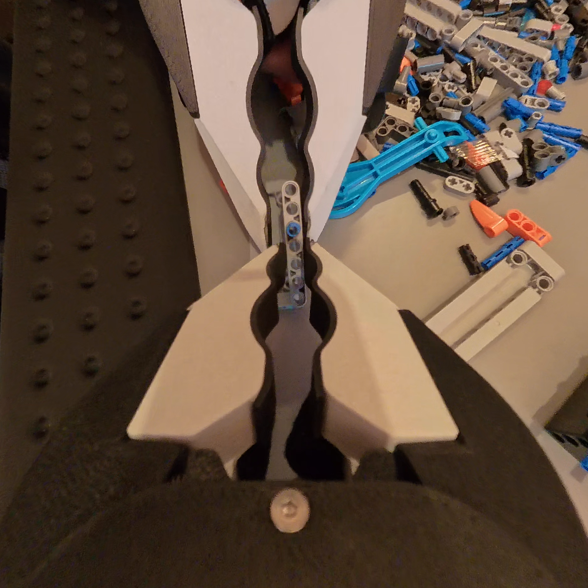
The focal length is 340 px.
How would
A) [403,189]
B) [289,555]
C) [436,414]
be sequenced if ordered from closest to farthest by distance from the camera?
[289,555]
[436,414]
[403,189]

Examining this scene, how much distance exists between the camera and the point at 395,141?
19.4 cm

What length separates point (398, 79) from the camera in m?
0.19

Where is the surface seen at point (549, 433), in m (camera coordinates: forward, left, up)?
(0.149, -0.111, -0.060)

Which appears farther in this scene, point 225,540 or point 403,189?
point 403,189

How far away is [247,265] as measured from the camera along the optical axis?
0.11 m

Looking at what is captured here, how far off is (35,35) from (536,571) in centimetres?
34.1

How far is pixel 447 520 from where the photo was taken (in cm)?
5.0

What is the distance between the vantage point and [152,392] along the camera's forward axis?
2.84 inches

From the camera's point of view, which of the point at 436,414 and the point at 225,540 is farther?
the point at 436,414

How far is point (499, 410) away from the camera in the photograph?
70 millimetres

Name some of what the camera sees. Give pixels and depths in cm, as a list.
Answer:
- grey beam (292, 207): 14.4 cm

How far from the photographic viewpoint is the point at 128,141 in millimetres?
188

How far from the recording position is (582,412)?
137 mm

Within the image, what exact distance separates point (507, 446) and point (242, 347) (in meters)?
0.06

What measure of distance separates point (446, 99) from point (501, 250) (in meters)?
0.09

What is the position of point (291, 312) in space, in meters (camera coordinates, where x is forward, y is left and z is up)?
(0.174, 0.001, -0.009)

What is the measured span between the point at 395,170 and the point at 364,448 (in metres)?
0.15
